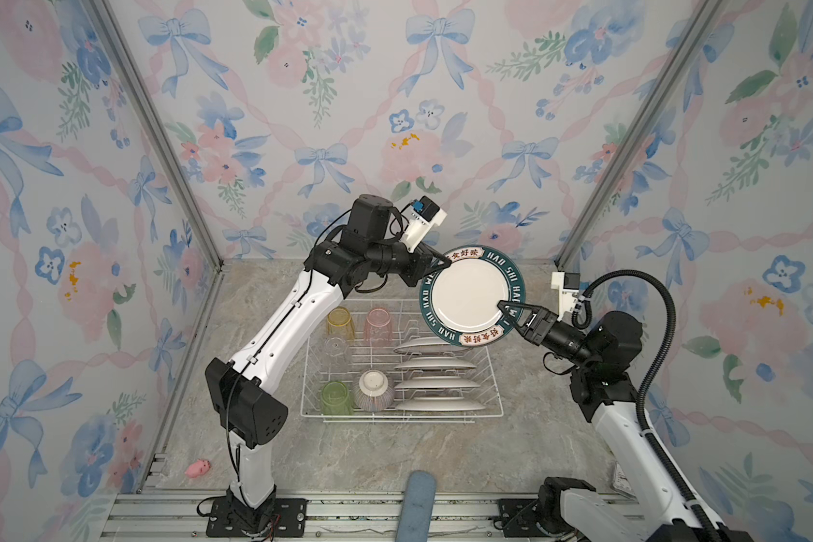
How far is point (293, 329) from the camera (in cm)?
49.5
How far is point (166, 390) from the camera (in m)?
0.979
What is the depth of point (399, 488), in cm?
79.7
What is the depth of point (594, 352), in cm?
59.5
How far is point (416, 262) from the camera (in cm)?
61.8
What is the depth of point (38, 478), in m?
0.588
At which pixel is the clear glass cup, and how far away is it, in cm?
(335, 353), 86.4 cm
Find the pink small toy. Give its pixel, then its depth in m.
(198, 465), 0.810 m
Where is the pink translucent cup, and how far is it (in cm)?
(376, 333), 95.9 cm
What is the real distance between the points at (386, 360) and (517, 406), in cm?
35.3
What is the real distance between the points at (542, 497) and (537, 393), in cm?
30.1
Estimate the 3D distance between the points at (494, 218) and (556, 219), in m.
0.198
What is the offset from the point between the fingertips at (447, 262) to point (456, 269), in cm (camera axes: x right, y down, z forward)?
1.6, 1.3, 0.1
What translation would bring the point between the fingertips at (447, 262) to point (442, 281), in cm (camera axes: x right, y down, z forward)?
-1.1, 3.7, 0.0
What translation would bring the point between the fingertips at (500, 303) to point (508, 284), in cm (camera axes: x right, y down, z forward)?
1.2, -3.7, -1.2
